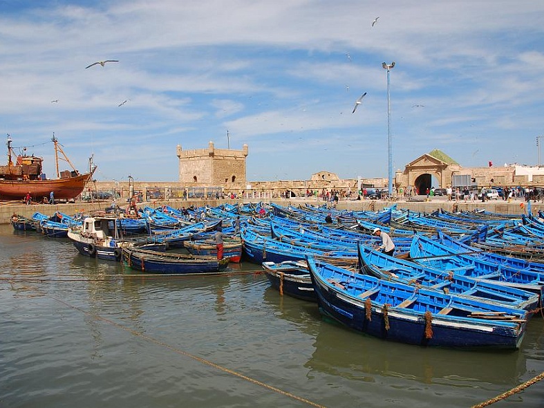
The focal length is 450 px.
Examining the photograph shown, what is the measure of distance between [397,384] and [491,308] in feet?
9.09

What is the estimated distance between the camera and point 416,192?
47.3 metres

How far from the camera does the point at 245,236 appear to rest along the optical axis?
20.7m

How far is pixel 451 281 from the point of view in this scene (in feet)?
37.8

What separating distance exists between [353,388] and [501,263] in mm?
7292

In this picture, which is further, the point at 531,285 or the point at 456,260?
the point at 456,260

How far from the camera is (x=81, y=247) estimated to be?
21.5 meters

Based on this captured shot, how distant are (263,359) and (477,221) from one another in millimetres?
21675

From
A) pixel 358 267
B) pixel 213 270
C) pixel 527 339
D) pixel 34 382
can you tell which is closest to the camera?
pixel 34 382

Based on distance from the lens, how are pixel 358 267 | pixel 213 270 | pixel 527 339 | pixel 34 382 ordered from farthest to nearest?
pixel 213 270
pixel 358 267
pixel 527 339
pixel 34 382

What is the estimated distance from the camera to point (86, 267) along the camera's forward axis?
19576 mm

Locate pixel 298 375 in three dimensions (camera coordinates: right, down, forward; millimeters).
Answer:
(527, 3352, 8733)

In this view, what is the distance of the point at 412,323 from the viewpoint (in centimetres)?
936

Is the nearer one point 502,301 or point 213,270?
point 502,301

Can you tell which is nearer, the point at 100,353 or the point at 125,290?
the point at 100,353

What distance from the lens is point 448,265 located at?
45.0 feet

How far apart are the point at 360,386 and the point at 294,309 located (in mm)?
4508

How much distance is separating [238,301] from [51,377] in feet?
19.9

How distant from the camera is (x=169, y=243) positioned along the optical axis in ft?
72.4

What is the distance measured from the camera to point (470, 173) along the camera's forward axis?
49.4m

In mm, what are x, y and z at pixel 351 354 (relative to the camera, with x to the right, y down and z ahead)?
(1712, 3241, 9622)

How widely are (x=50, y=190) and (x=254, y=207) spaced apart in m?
22.5

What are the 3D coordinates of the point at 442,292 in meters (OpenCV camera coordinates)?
(3.87, 2.01, 10.19)
